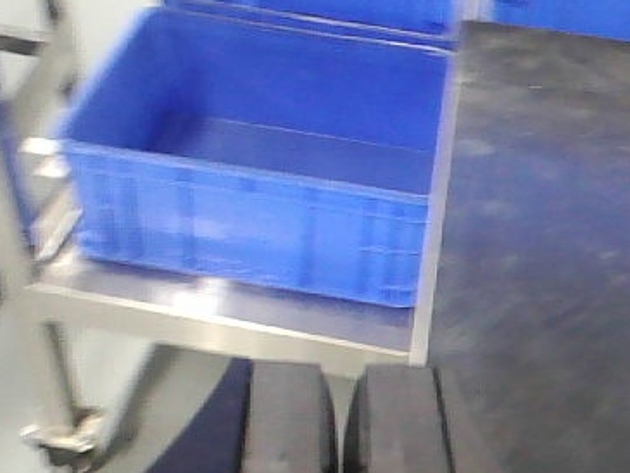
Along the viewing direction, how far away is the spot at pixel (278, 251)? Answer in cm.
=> 95.4 cm
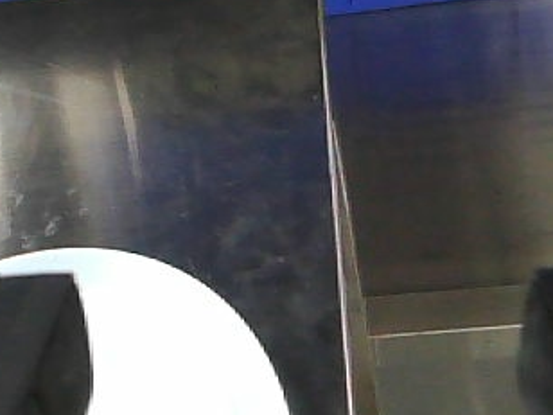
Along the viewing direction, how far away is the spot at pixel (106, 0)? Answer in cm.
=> 47.7 cm
